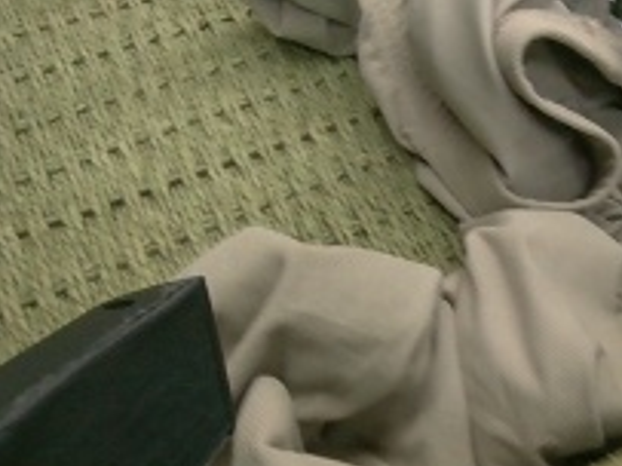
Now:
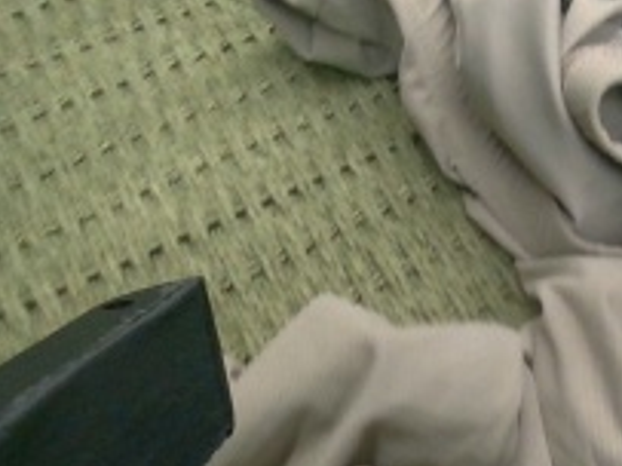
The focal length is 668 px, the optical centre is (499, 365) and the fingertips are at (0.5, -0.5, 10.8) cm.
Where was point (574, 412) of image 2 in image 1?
[487, 345]
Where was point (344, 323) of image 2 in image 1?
[263, 242]
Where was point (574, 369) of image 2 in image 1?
[491, 305]
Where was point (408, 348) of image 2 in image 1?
[317, 262]
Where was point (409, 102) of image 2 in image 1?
[365, 73]
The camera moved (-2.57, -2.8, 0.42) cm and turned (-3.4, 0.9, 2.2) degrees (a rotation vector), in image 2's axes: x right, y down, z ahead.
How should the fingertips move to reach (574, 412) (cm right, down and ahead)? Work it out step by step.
Match in image 1: (487, 345)
Lens distortion: small
Corrected for the turn = (487, 345) rotated by (3.4, -0.9, -2.2) degrees = (475, 306)
Parallax in y = 306 - 412 = -106 px
Pixels from centre = 306 - 365 = -59 px
Depth = (focal length * move down - pixels from centre * move ahead) / parallax = (668 * (-2.8) - (-59) * 0.42) / (-106) = (-1870.4 - (-24.78)) / (-106) = -1845.62 / (-106) = 17.4 cm
Right of the camera = (x - centre x) * depth / focal length = (574 - 499) * 17.4 / 668 = 2.0 cm
Down from the camera = (y - centre y) * depth / focal length = (412 - 365) * 17.4 / 668 = 1.2 cm
Offset = (right, down, depth) - fingertips = (2.0, 1.2, 17.4) - (0.5, -0.5, 10.8) = (1.5, 1.7, 6.6) cm
Is that point where the fingertips would close? no
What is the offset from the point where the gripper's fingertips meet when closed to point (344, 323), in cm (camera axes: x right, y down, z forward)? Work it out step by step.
Match in image 1: (263, 242)
Lens distortion: small
Corrected for the turn = (263, 242) rotated by (3.4, -0.9, -2.2) degrees = (243, 209)
Parallax in y = 209 - 323 = -114 px
Pixels from centre = 209 - 365 = -156 px
Depth = (focal length * move down - pixels from centre * move ahead) / parallax = (668 * (-2.8) - (-156) * 0.42) / (-114) = (-1870.4 - (-65.52)) / (-114) = -1804.88 / (-114) = 15.8 cm
Right of the camera = (x - centre x) * depth / focal length = (344 - 499) * 15.8 / 668 = -3.7 cm
Down from the camera = (y - centre y) * depth / focal length = (323 - 365) * 15.8 / 668 = -1.0 cm
Offset = (right, down, depth) - fingertips = (-3.7, -1.0, 15.8) - (0.5, -0.5, 10.8) = (-4.2, -0.5, 5.0) cm
Is that point where the fingertips would close? no
